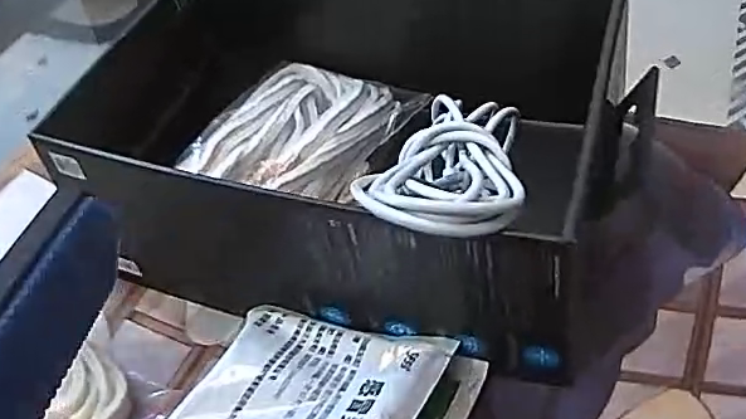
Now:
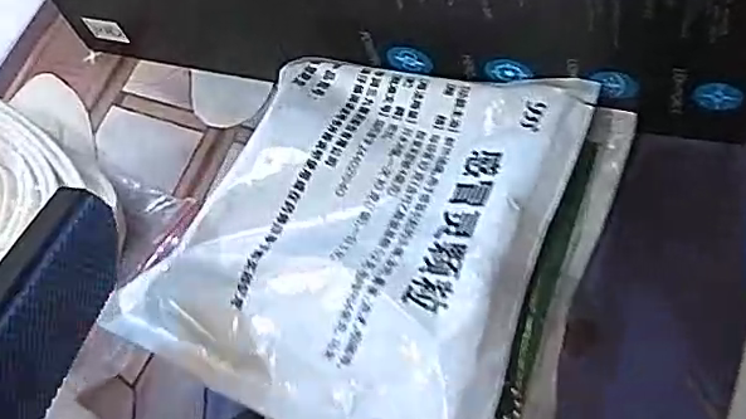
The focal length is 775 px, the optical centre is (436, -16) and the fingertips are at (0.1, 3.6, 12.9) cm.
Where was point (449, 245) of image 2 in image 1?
out of view
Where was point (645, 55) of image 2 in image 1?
[486, 328]
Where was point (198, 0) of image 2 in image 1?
[193, 260]
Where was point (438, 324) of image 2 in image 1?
out of view
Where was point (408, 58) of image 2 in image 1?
[333, 314]
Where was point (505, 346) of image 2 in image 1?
out of view
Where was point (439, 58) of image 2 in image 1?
[354, 316]
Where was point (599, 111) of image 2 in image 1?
[458, 360]
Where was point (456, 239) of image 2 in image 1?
out of view
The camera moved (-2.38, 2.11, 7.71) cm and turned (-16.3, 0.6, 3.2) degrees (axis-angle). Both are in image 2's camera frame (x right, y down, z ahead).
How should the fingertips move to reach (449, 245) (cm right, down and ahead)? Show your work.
Same point in image 1: out of view, so can't triangulate
Estimated depth ~ 12.2 cm
Right of the camera ~ 0.2 cm
Down from the camera ~ 4.3 cm
From the fingertips = (right, down, depth) - fingertips = (0.2, 4.3, 12.2) - (0.1, 3.6, 12.9) = (0.1, 0.7, -0.7) cm
Between the fingers? yes
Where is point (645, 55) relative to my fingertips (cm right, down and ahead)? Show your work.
Same point in image 1: (486, 328)
Lens distortion: noticeable, but triangulation still works here
Corrected for the turn = (486, 328) rotated by (16.3, -0.6, -3.2) degrees = (486, 85)
Disparity in x = 486 - 645 = -159 px
Pixels from centre = 486 - 436 = 50 px
Depth = (focal length * move right - pixels from centre * move ahead) / disparity = (775 * (-2.38) - 50 * 7.71) / (-159) = (-1844.5 - 385.5) / (-159) = -2230 / (-159) = 14.0 cm
Right of the camera = (x - centre x) * depth / focal length = (645 - 436) * 14.0 / 775 = 3.8 cm
Down from the camera = (y - centre y) * depth / focal length = (55 - (-16)) * 14.0 / 775 = 1.3 cm
From the fingertips = (right, down, depth) - fingertips = (3.8, 1.3, 14.0) - (0.1, 3.6, 12.9) = (3.7, -2.3, 1.1) cm
Between the fingers? no
